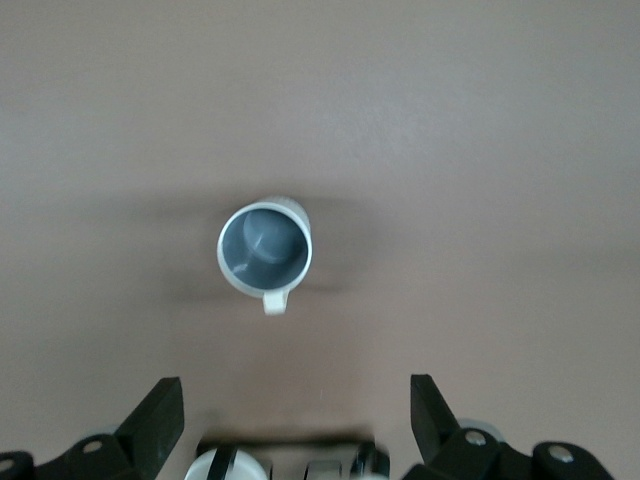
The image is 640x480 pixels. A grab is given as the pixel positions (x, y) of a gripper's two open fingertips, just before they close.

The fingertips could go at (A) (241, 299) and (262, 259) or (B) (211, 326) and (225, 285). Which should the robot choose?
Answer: A

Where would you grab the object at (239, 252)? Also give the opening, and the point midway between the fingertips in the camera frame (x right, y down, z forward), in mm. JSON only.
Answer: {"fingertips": [[215, 249], [306, 278]], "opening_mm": 90, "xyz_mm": [-58, 21, 366]}

